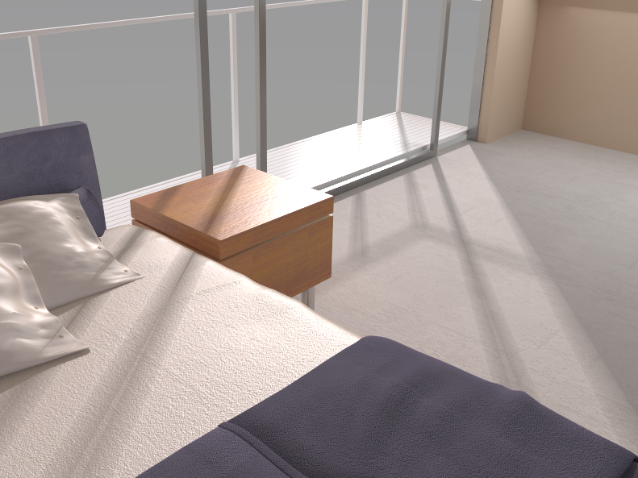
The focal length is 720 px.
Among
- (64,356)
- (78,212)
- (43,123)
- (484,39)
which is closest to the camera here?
(64,356)

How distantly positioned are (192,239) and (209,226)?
0.08 meters

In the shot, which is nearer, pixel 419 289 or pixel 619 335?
pixel 619 335

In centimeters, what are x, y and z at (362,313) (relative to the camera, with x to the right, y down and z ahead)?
(20, 33, 323)

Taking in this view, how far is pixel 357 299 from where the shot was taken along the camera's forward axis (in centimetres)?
334

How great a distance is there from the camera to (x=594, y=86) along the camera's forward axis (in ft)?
18.0

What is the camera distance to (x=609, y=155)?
5.42m

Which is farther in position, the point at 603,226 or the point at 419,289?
the point at 603,226

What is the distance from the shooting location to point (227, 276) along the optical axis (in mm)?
2320

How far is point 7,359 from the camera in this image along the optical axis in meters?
1.80

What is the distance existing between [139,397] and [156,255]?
774mm

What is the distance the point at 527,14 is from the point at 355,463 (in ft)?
15.7

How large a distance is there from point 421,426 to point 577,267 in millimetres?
2369

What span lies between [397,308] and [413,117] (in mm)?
3063

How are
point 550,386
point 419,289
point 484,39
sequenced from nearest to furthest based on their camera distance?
point 550,386, point 419,289, point 484,39

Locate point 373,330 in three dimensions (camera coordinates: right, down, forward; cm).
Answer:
(24, 39, 311)

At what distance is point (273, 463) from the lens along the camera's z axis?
152 cm

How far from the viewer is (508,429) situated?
1.62 m

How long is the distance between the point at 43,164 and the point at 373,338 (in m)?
1.32

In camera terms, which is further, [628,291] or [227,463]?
[628,291]

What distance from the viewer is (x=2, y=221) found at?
218 cm

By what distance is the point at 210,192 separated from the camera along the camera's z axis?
3.00 metres

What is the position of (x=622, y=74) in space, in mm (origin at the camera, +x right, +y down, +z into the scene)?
(2259, -1226, 5322)
